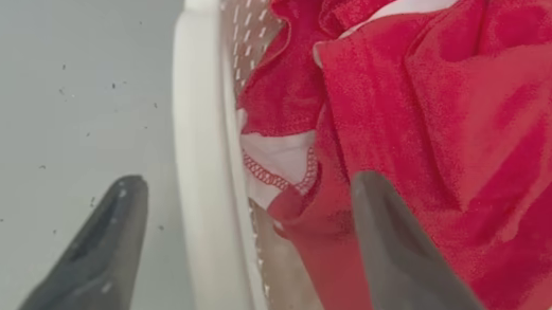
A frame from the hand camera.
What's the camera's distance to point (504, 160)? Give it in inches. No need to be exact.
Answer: roughly 7 inches
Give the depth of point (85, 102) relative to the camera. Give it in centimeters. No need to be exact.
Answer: roughly 28 centimeters
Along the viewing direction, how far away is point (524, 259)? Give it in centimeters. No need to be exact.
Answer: roughly 20 centimeters
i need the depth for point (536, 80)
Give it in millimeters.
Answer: roughly 181 millimeters
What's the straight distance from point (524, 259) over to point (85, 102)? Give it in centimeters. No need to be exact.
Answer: roughly 22 centimeters
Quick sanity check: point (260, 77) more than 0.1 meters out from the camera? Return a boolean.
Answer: true
